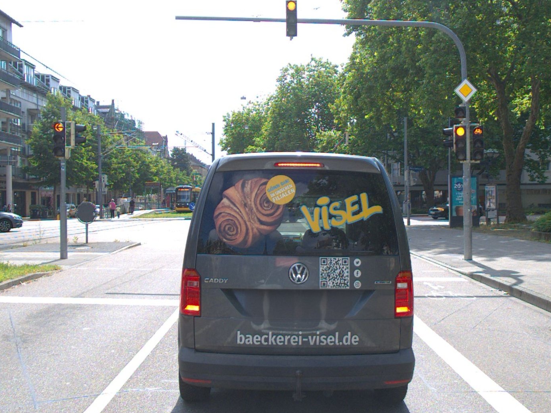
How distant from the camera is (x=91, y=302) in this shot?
9.44 m

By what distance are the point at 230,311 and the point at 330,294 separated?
0.66m

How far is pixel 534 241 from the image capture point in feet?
64.7

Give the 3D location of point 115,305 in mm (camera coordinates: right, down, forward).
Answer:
(-2249, 1326, 9148)

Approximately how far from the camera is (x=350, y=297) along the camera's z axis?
4230 mm

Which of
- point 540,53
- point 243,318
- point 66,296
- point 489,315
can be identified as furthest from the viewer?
point 540,53

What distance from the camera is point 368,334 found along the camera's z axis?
4.15 m

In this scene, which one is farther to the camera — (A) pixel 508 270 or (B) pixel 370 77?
(B) pixel 370 77

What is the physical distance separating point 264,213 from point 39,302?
6169mm

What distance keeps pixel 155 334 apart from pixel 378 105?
29833 mm

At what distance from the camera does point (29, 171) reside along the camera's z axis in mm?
73537

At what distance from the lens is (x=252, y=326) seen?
13.6 feet

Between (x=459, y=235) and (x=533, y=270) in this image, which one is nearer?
(x=533, y=270)

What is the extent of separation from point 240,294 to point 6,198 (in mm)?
75655

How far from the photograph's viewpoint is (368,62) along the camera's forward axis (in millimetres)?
32934

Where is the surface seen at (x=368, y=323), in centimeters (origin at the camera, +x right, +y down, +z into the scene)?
(61, 72, 416)

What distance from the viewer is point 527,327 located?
792 centimetres

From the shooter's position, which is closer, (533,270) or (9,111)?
(533,270)

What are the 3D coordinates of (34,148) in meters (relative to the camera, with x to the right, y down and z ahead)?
(-26.86, -6.15, 72.40)

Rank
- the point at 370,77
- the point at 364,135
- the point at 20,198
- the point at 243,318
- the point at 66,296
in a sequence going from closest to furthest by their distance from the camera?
the point at 243,318 < the point at 66,296 < the point at 370,77 < the point at 364,135 < the point at 20,198

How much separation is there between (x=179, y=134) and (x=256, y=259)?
52976mm

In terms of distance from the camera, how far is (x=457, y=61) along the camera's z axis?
31307 mm

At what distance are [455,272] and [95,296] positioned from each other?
7.47 m
